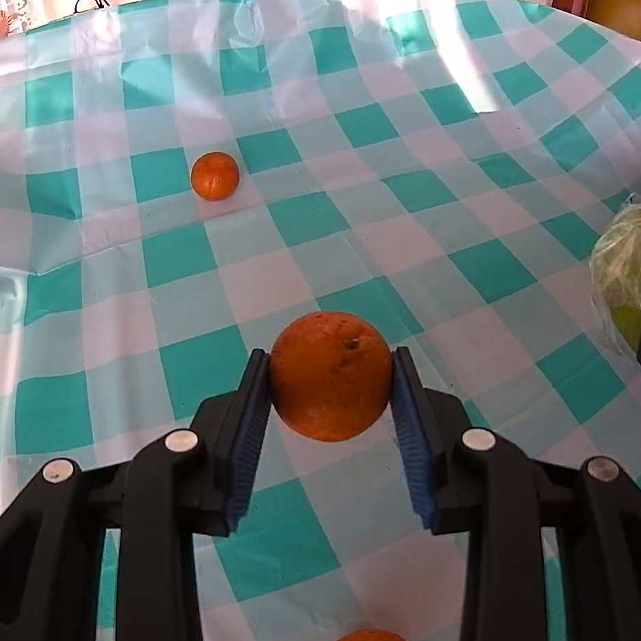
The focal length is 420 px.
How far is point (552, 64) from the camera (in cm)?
45.6
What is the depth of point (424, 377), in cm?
24.8
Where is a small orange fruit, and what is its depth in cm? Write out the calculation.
Position in the image: (214, 177)
Edges: (190, 176), (239, 176)
Apparent size = 239 - 190 = 49 px
Physical size ≈ 4.3 cm
Depth = focal length × physical size / apparent size = 420 × 4.3 / 49 = 36.9 cm
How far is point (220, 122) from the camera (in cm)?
42.8
